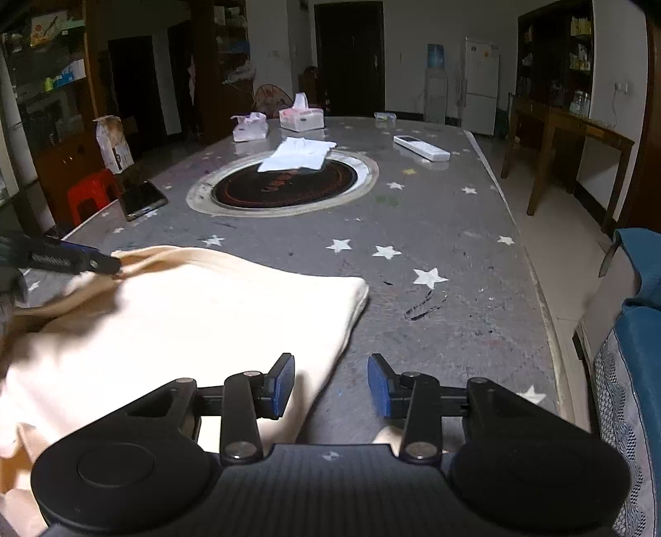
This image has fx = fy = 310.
Q1. Can you tell how far the red stool at pixel (89, 194) is from the camera? Reply in plain English.
A1. It's 143.7 cm away.

Q2. What is the true 3D distance from the cream sweater at pixel (186, 314) to the round dark hotplate at pixel (285, 186)? Reply in plain English.
A2. Best guess: 28.3 cm.

Q3. Looking at this photo, is the grey star-print table at pixel (434, 231) or the round dark hotplate at pixel (285, 186) farther from where the picture was taken? Reply in plain English.
A3. My answer is the round dark hotplate.

Q4. Please report the distance between the lens and the white cloth at pixel (298, 155). Reply in plain English.
A4. Depth: 55.2 cm.

Q5. Of the cream sweater at pixel (186, 314) and the remote at pixel (422, 148), which has the smaller depth? Reply in plain English.
A5. The cream sweater, I think.

